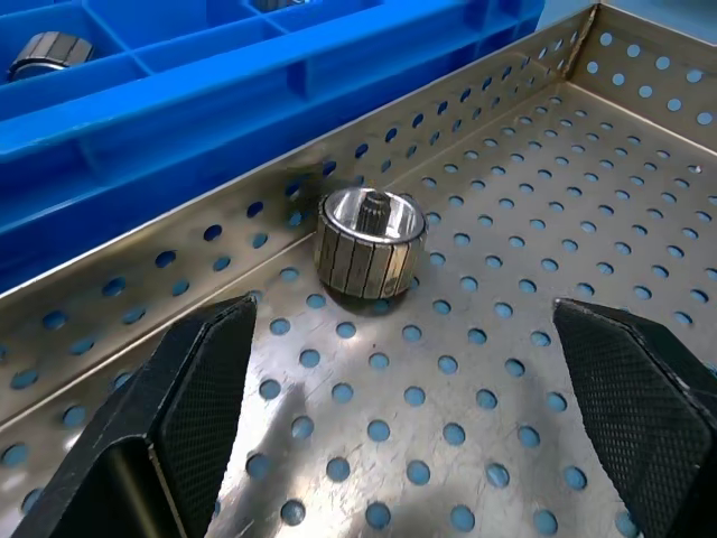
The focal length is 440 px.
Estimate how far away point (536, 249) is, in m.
0.17
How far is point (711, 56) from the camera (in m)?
0.21
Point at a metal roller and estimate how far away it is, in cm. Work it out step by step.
Position in the image: (372, 230)
Endpoints: (365, 297), (375, 191)
Span in the image = √((375 - 365)² + (297 - 191)²) = 106 px
Actual span ≈ 3.6 cm
Distance = focal length × actual span / span in the image = 440 × 3.6 / 106 = 14.9 cm
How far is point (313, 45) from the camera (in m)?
0.13
